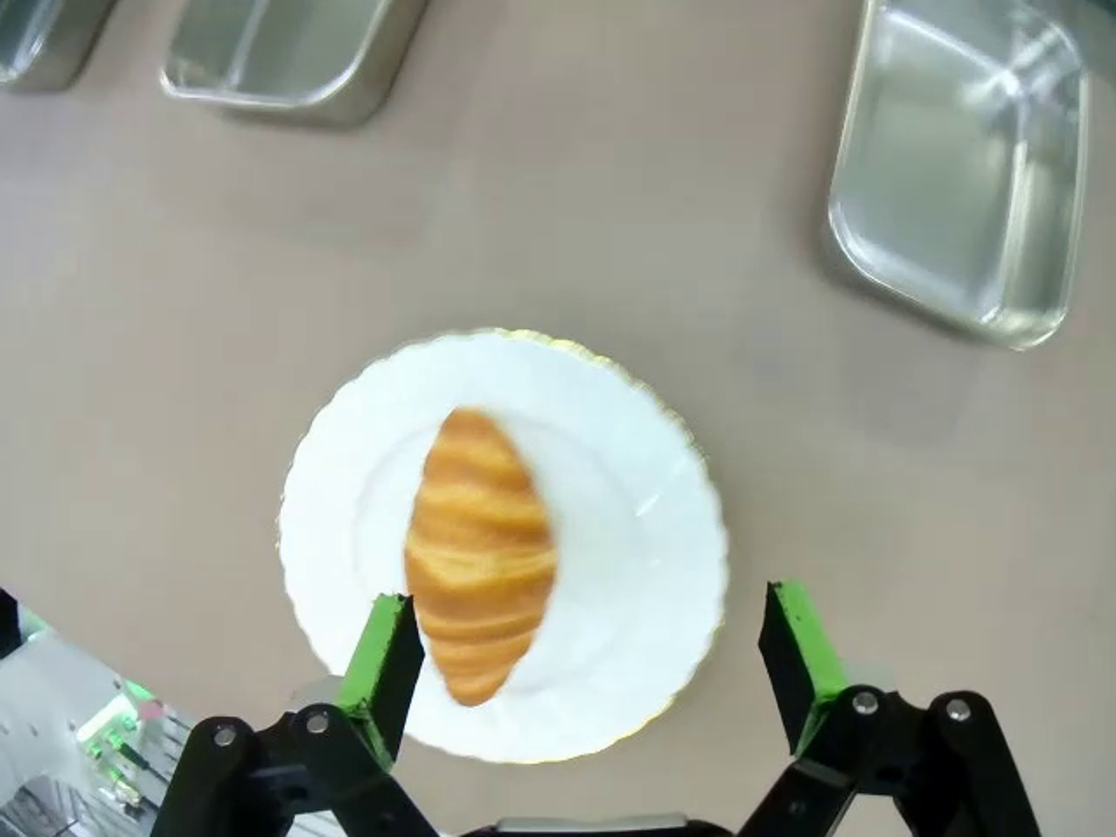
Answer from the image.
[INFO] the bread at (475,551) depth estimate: 10.6 inches
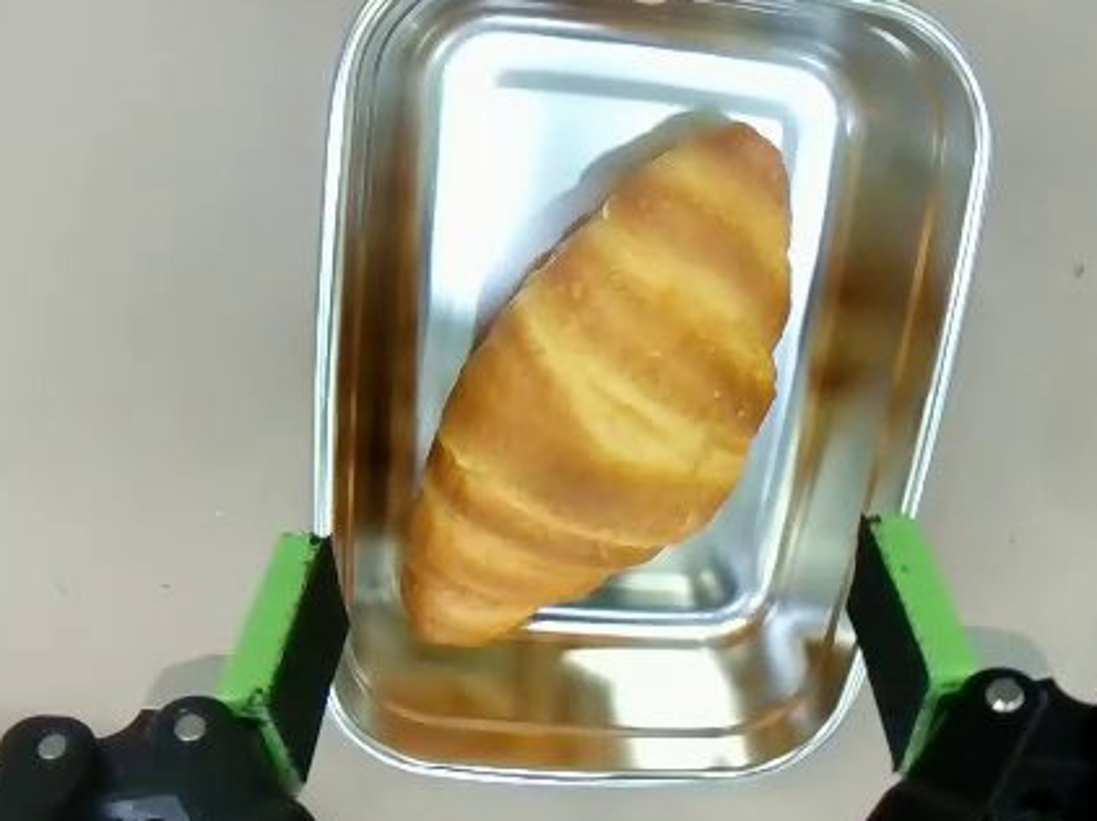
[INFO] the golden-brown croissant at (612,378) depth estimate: 7.6 inches
